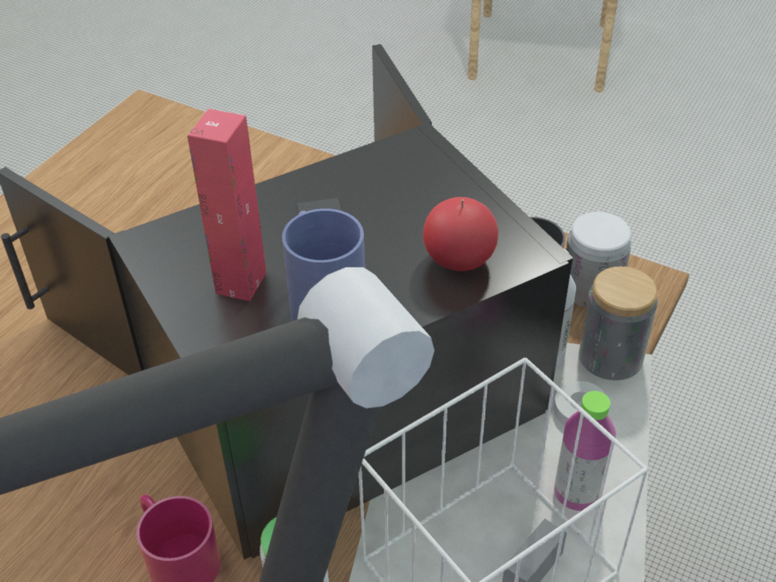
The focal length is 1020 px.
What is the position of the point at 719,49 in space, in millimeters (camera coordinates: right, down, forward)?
(1039, -757, 3207)

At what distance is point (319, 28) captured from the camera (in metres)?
3.33

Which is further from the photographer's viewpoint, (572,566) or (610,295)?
(610,295)

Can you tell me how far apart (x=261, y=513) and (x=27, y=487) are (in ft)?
1.05

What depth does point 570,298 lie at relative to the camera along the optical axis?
1.29 m

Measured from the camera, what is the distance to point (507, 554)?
3.823 ft

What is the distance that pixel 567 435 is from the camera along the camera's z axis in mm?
1139

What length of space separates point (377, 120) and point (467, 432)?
0.52m

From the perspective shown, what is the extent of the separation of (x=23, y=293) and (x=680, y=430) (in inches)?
54.49

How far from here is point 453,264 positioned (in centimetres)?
108.5

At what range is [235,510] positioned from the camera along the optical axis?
1.09m

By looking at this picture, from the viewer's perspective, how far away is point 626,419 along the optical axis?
51.27 inches

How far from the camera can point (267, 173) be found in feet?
5.49

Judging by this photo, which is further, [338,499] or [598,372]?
[598,372]

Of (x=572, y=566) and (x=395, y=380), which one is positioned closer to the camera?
(x=395, y=380)

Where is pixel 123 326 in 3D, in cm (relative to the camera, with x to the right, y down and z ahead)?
(-33.1, 4.5, 127.8)

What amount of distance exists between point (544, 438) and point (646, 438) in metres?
0.20
